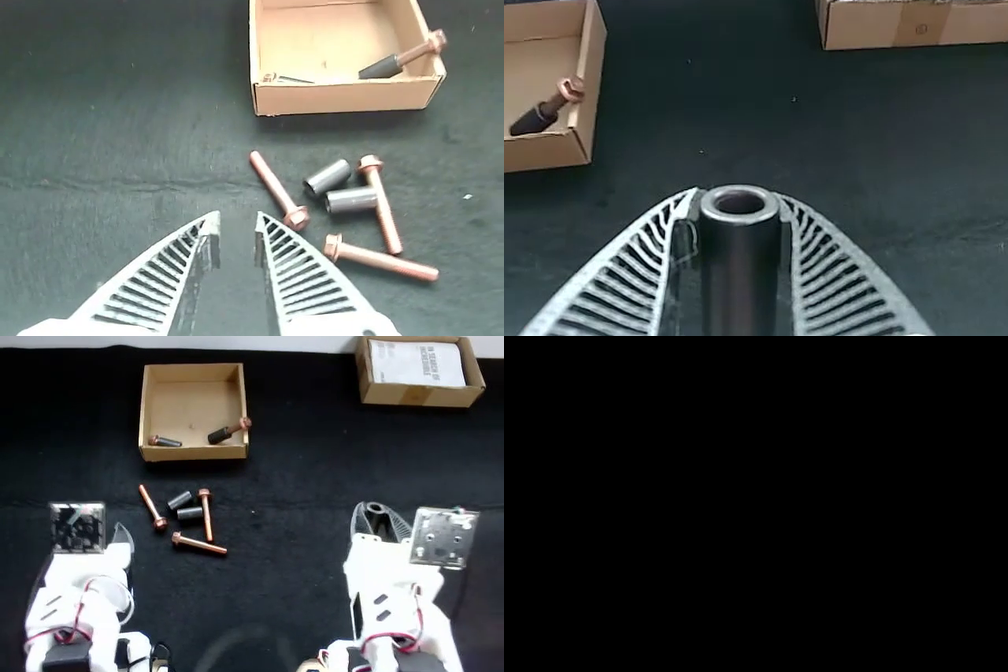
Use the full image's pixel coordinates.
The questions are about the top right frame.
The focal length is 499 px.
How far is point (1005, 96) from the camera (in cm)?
40.3
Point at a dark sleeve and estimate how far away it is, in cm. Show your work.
Position in the image: (736, 279)
Edges: (701, 268), (778, 268)
Apparent size = 778 - 701 = 77 px
Real size ≈ 1.9 cm
Distance = focal length · real size / apparent size = 499 · 1.9 / 77 = 12.3 cm
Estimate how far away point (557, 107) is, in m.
0.348
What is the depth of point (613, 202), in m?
0.336
